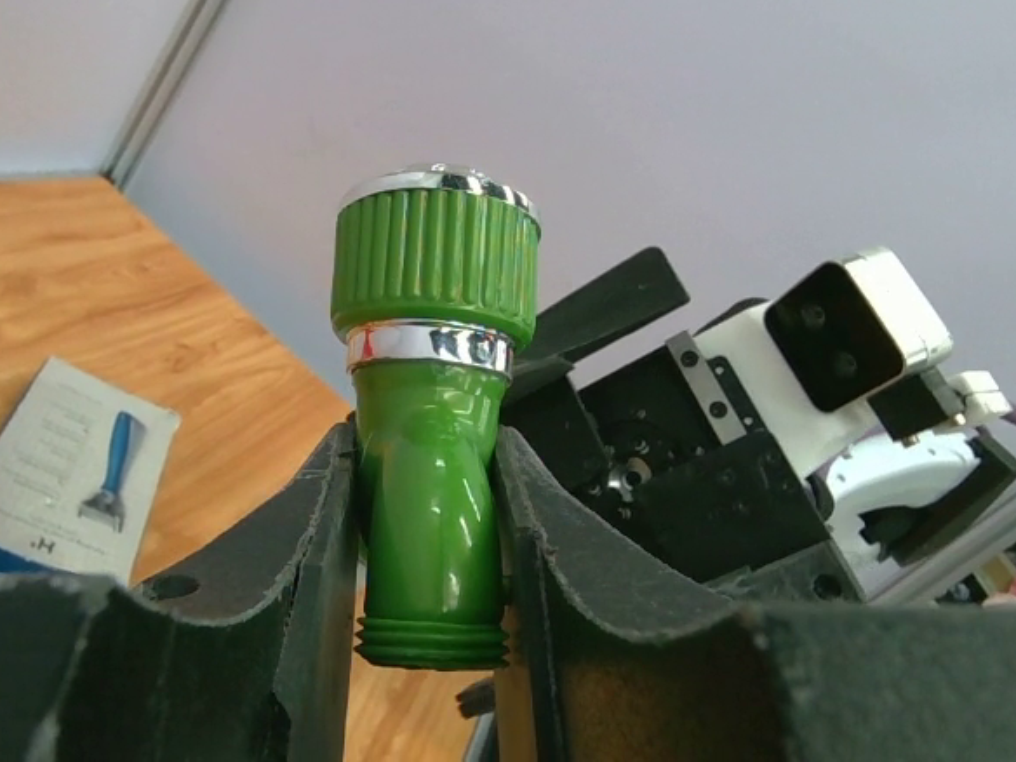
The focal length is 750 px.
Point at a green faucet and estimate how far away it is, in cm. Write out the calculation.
Position in the image: (437, 227)
Edge pixels: (419, 666), (439, 164)
Size in the image = √((439 - 419)² + (666 - 164)²) = 502 px
Actual size ≈ 7.7 cm
Depth = focal length × actual size / size in the image = 750 × 7.7 / 502 = 11.5 cm
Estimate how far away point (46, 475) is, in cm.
50.6
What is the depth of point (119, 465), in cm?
55.3
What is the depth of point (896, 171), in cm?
71.3
